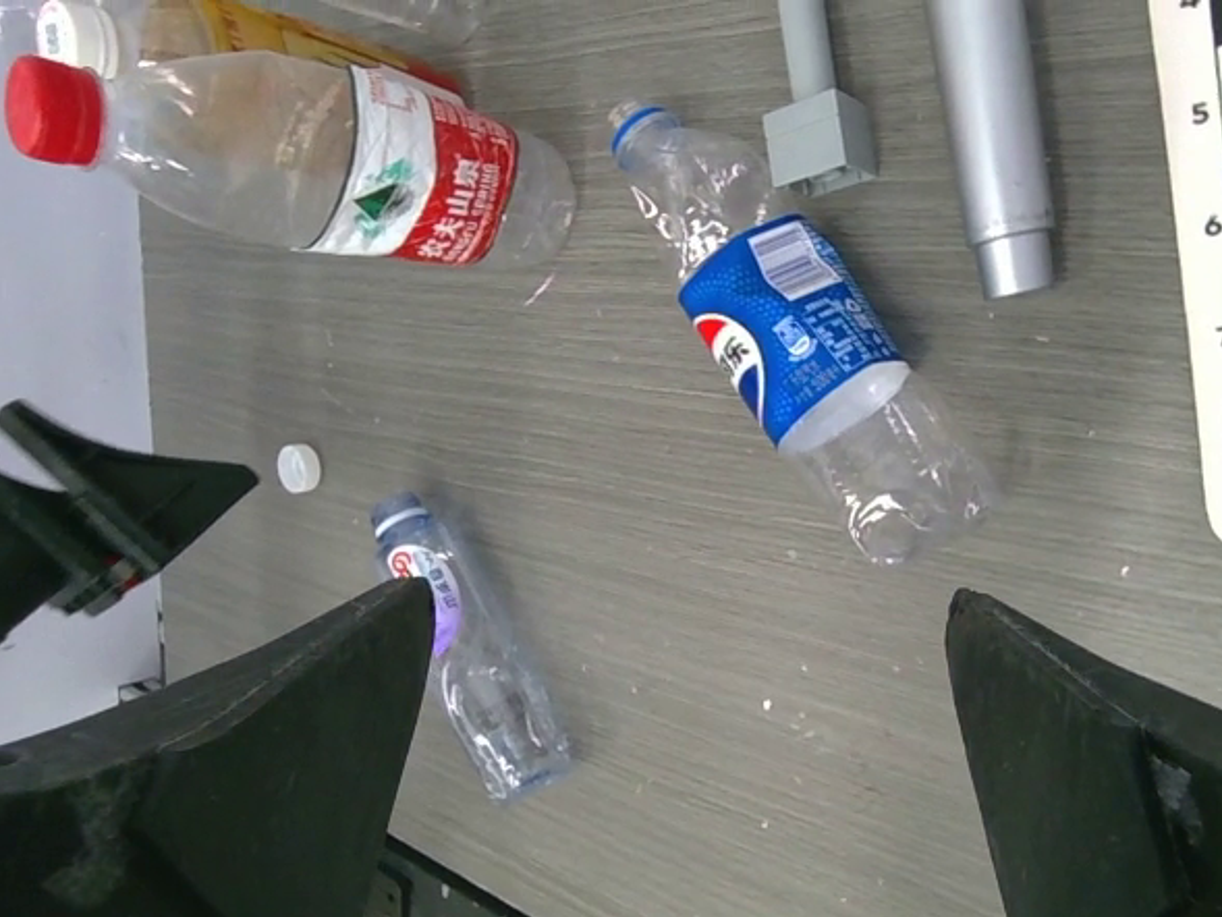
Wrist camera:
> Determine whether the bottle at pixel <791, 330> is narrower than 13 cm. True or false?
True.
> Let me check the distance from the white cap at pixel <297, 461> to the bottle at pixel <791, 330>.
41.2 cm.
